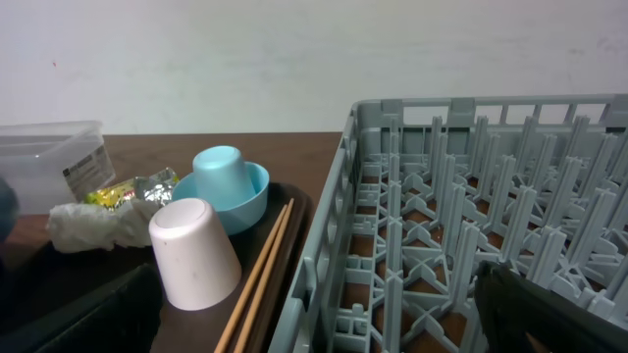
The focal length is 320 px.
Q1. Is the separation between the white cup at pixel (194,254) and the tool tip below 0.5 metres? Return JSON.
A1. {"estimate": true}

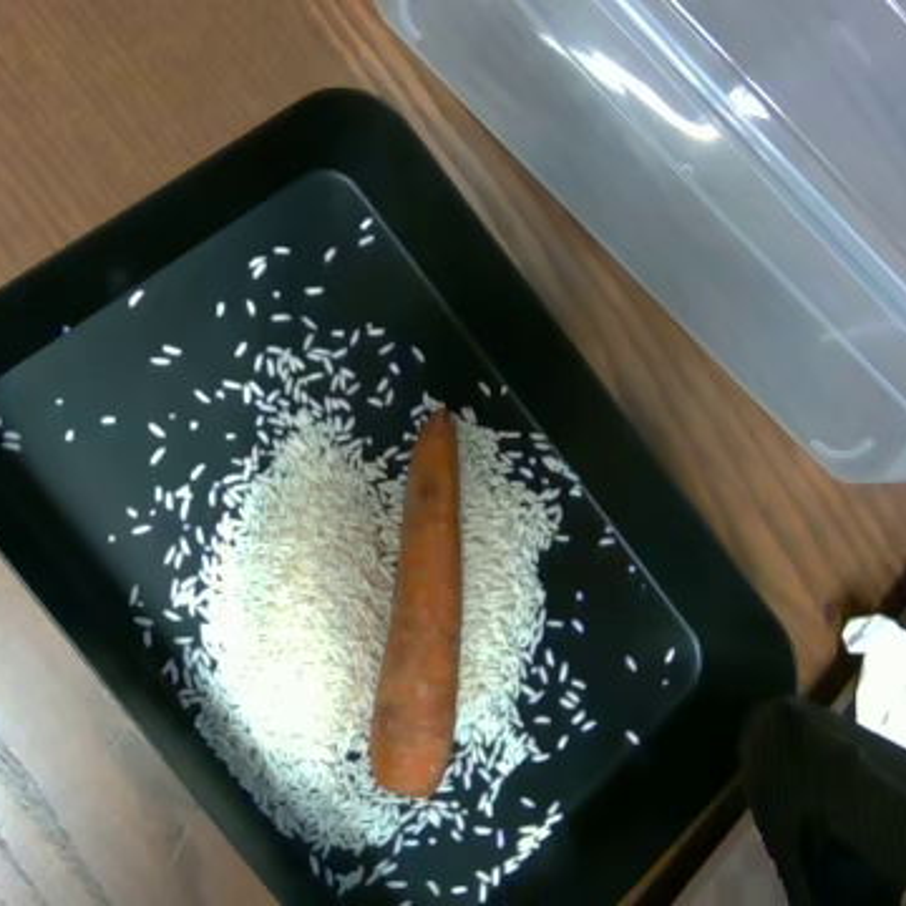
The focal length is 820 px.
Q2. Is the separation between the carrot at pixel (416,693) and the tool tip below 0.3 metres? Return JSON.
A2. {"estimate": true}

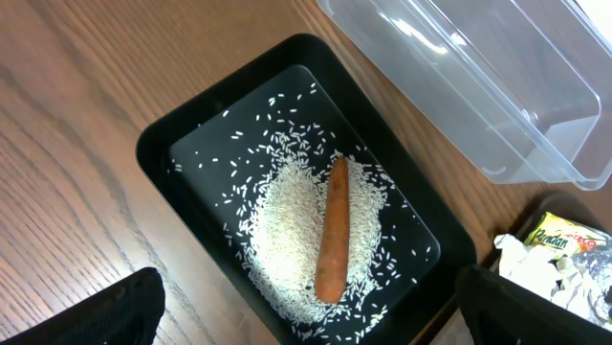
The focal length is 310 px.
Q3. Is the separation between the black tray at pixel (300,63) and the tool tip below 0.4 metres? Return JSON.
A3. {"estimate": true}

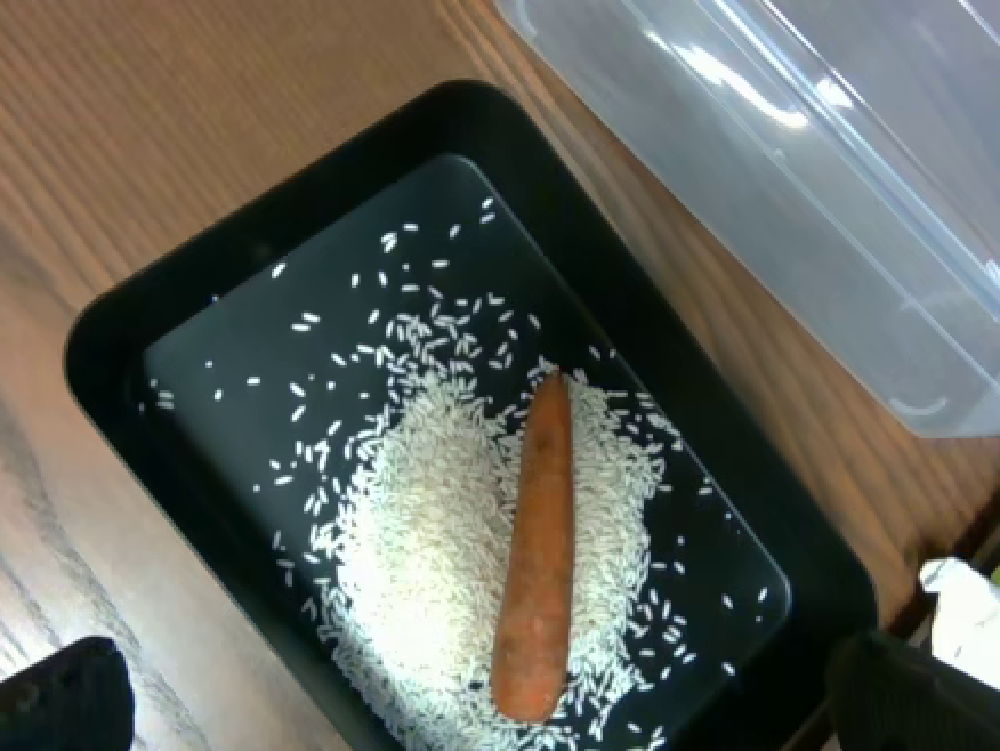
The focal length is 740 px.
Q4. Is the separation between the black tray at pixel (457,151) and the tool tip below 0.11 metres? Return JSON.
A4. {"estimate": false}

